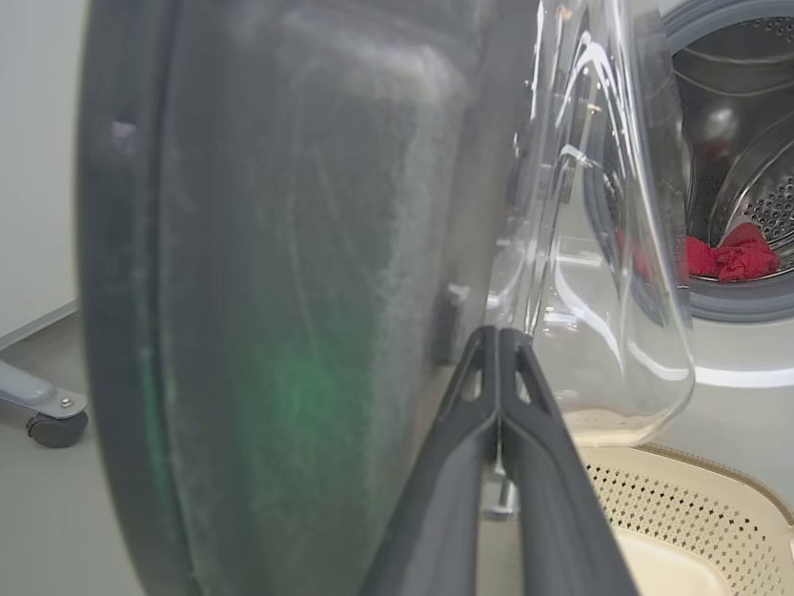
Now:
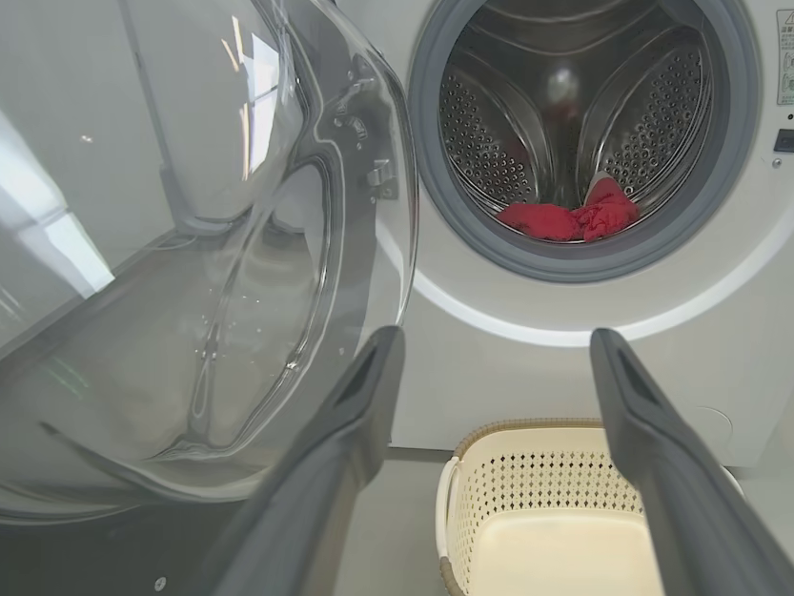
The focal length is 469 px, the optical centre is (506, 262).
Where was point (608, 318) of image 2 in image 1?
[723, 360]
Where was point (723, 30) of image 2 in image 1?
out of view
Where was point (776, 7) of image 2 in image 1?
out of view
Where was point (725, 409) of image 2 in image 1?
out of view
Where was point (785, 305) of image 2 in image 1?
out of view
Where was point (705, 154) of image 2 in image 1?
out of view
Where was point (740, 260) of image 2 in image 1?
out of view
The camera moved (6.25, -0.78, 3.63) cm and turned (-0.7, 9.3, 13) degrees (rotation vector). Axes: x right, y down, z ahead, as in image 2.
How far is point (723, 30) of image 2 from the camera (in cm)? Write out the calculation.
Same point in image 1: out of view, so can't triangulate
Depth: about 38.0 cm
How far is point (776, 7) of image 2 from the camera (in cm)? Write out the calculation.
Same point in image 1: out of view, so can't triangulate
Depth: about 37.3 cm
